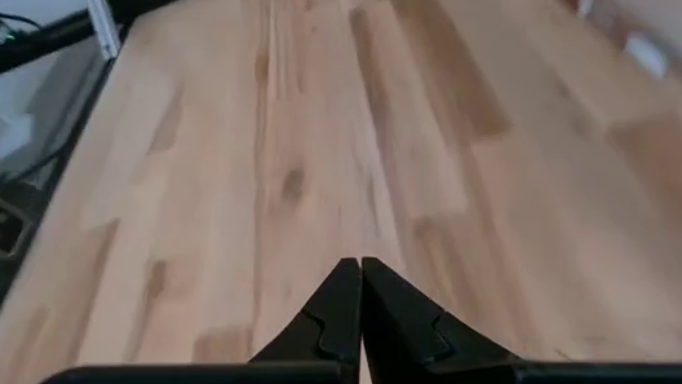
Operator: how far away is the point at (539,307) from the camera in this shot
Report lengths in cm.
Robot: 20.1 cm
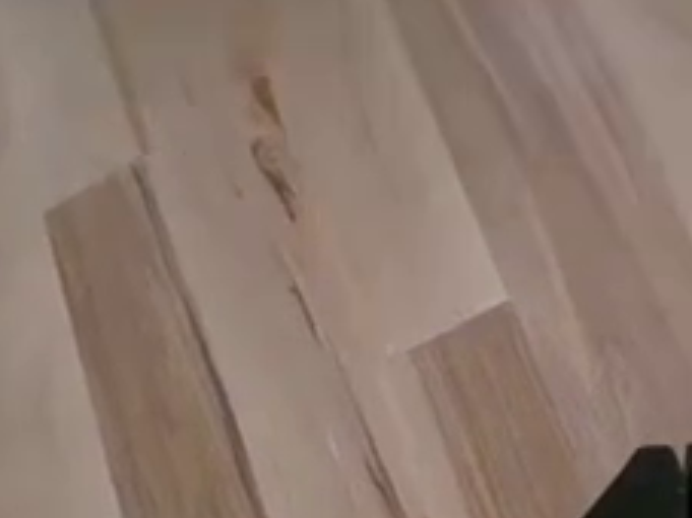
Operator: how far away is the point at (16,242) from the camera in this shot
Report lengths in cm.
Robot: 35.4 cm
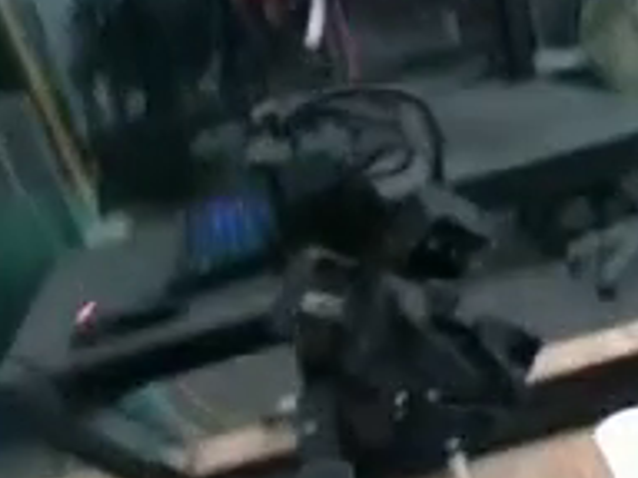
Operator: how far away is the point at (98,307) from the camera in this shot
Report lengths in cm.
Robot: 118.4 cm
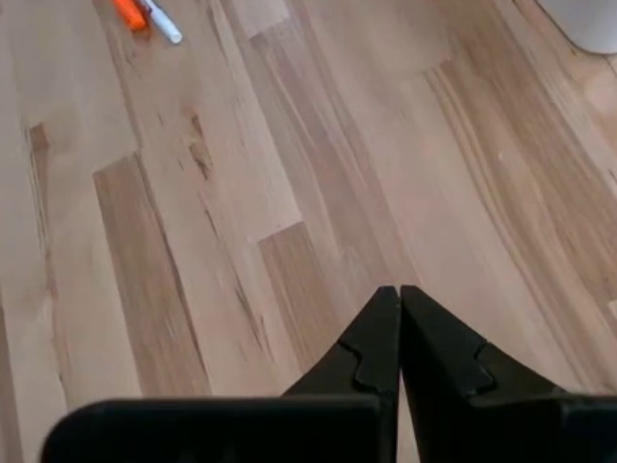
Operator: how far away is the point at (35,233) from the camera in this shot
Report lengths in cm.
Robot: 33.1 cm
